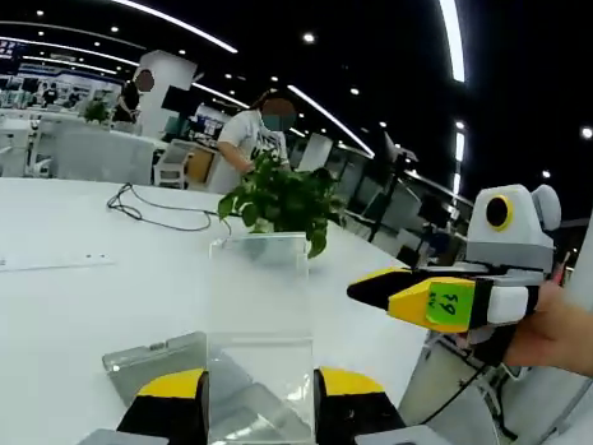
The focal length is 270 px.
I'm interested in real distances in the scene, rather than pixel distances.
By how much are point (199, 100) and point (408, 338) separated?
3665 millimetres

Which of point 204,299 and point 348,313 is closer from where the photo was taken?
point 204,299

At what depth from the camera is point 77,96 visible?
13.289 ft

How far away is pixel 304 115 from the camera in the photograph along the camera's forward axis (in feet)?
17.640

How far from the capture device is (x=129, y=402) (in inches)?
7.31

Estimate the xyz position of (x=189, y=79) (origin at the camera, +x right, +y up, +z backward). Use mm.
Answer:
(-1945, 2847, -4396)

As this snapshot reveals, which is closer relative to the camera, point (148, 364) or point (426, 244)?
point (148, 364)

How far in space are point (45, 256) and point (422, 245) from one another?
4869 mm

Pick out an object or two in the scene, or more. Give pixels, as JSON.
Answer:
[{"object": "person", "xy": [259, 139]}]

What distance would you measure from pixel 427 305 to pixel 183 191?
118.7 centimetres

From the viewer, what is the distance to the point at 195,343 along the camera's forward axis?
1.064 ft

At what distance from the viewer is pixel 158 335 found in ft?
1.087

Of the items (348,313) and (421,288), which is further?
(348,313)

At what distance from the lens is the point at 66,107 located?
156.77 inches

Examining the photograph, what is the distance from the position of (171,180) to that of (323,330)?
8.315ft

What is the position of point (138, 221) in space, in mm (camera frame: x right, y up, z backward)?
(-442, 13, -664)

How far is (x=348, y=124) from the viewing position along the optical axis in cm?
516.9

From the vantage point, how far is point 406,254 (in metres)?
4.643
